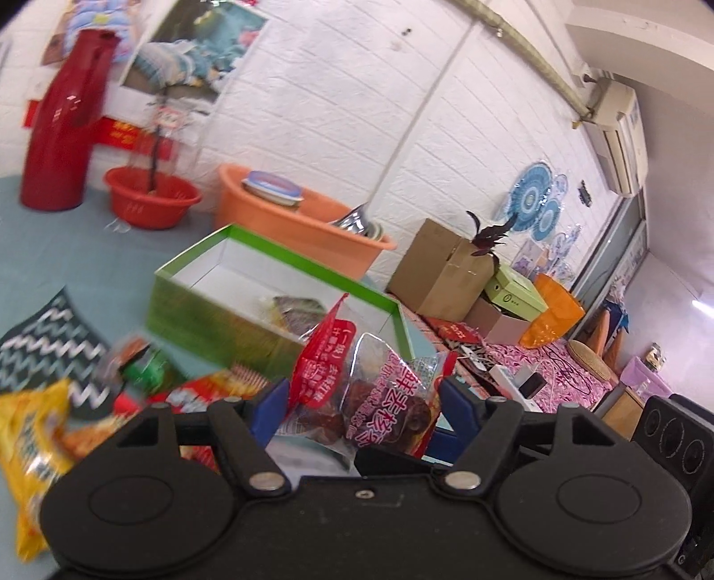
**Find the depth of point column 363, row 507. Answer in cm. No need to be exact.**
5 centimeters

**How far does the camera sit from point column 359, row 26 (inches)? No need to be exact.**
20 inches

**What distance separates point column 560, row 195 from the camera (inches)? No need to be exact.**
49 inches

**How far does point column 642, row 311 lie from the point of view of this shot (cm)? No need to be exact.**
269 centimeters

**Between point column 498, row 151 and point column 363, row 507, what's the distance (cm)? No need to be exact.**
110 centimeters

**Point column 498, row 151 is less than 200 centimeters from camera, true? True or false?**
true

